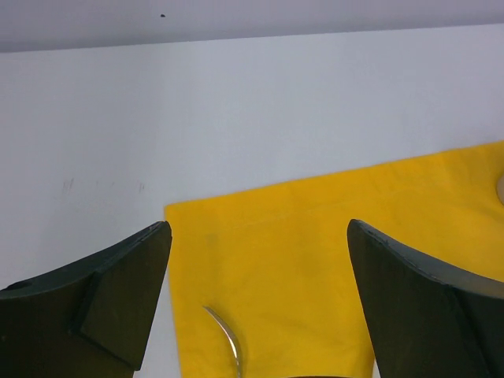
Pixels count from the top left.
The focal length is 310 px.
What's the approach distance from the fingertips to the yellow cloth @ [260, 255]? 0.082 m ahead.
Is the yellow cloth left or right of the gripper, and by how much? 0.003 m to the right, approximately.
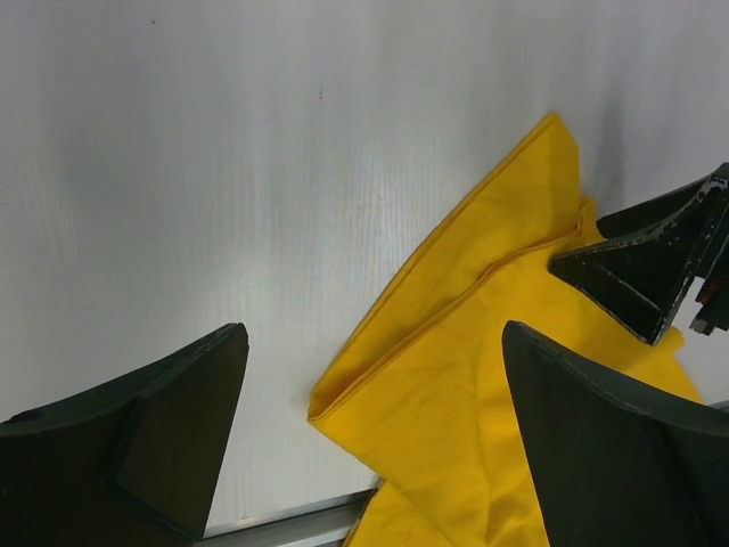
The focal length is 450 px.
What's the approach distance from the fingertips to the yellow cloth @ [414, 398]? 0.044 m ahead.
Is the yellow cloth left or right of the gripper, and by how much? 0.027 m to the right, approximately.
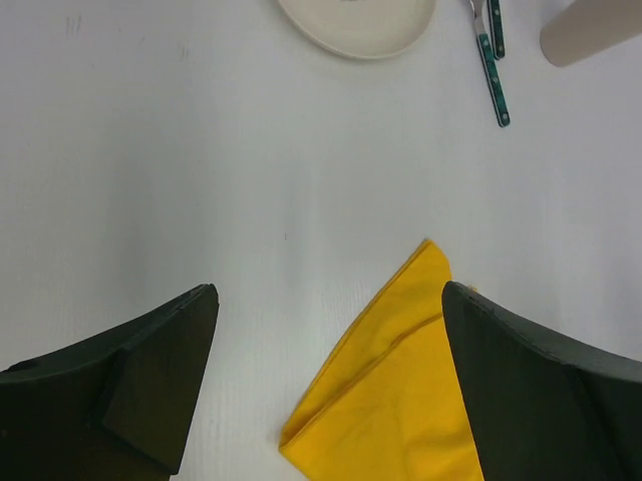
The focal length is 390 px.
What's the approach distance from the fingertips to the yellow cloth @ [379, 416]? 0.029 m ahead.
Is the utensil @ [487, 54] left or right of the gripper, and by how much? 0.190 m to the right, approximately.
